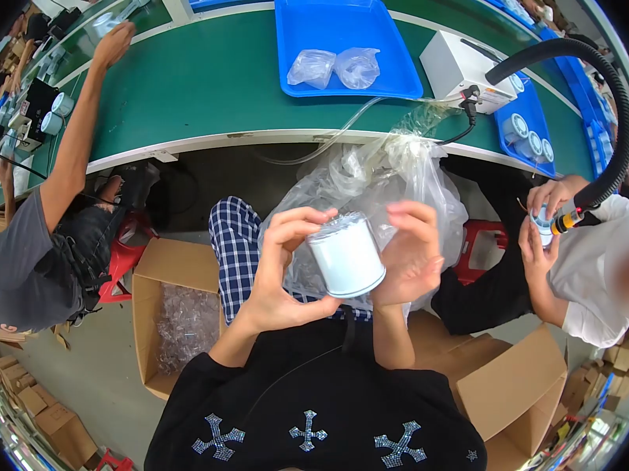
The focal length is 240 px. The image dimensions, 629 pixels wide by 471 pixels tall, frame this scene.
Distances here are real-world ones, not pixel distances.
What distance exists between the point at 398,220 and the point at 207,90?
1.355 ft

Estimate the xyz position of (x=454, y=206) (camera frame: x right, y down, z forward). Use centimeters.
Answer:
(31.2, -6.7, 47.3)

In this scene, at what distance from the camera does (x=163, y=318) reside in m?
0.858

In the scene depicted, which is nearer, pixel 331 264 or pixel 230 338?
pixel 331 264

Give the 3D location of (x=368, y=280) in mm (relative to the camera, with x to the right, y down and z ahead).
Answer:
(46, 38, 199)

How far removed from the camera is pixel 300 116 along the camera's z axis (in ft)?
1.222

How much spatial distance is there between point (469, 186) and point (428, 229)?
1329 millimetres

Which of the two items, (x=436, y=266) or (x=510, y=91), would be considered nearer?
(x=436, y=266)

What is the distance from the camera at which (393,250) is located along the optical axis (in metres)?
0.264

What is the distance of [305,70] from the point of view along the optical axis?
1.018 ft

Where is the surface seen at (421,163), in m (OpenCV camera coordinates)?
(0.197, -0.133, 0.400)

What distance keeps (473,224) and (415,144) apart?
38.76 inches

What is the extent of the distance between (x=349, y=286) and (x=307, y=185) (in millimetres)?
324

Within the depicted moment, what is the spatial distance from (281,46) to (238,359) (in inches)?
20.75

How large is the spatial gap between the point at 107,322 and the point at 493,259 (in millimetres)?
2301

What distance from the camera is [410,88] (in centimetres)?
34.8

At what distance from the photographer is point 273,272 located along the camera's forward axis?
20.1cm

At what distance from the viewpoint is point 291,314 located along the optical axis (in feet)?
0.711

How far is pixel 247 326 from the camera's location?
24.6cm

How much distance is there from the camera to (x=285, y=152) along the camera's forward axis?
1.049 meters
